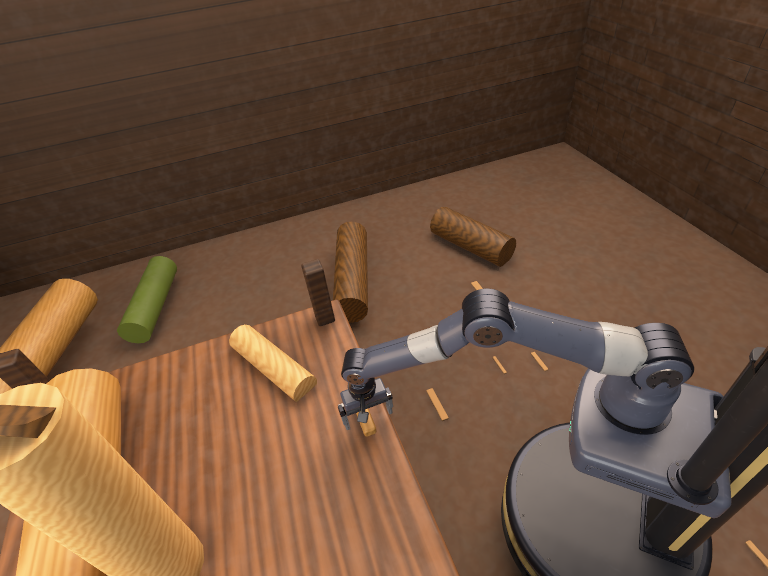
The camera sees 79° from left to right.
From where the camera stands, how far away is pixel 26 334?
2086 mm

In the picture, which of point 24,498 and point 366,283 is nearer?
point 24,498

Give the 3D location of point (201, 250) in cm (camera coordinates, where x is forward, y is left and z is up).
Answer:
(298.0, 117.4, 24.1)

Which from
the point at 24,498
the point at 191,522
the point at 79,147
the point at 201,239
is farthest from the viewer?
the point at 201,239

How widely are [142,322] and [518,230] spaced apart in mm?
2172

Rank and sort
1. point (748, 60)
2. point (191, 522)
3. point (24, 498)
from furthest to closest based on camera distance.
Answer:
1. point (748, 60)
2. point (191, 522)
3. point (24, 498)

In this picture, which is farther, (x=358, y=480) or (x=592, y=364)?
(x=358, y=480)

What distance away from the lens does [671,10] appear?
2.47 metres

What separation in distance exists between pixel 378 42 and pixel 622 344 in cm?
236.6

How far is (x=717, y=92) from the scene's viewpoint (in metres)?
2.37

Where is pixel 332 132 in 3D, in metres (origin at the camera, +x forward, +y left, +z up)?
(2.895, 0.322, 0.972)

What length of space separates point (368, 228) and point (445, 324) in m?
2.11

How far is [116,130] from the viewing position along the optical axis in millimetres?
2464

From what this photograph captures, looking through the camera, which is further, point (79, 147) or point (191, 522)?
point (79, 147)

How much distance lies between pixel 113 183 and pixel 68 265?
2.093 ft

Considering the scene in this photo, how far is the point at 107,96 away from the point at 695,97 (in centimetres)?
308.4

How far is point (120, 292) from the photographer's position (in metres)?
2.75

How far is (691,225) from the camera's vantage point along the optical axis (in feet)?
9.00

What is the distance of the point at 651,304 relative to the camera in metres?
2.33

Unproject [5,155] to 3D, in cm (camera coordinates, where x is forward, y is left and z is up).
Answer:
(235.8, 192.7, 67.5)

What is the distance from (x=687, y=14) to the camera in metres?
2.40

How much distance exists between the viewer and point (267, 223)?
3.14 meters

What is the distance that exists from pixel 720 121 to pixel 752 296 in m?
0.92
